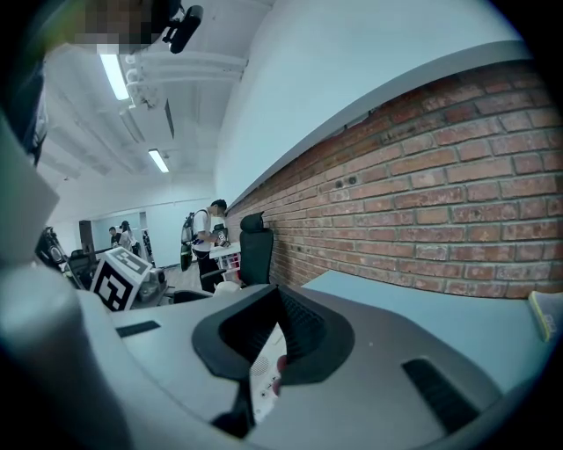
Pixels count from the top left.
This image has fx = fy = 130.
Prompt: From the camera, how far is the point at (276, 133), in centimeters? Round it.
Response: approximately 70 centimeters

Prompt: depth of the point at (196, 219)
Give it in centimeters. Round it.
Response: approximately 152 centimeters

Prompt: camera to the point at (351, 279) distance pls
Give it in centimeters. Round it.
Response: approximately 55 centimeters

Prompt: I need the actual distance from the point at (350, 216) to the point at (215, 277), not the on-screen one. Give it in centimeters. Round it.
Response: approximately 123 centimeters

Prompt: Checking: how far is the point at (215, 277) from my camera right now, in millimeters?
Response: approximately 1139 millimeters

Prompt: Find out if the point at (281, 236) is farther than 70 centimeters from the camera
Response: yes

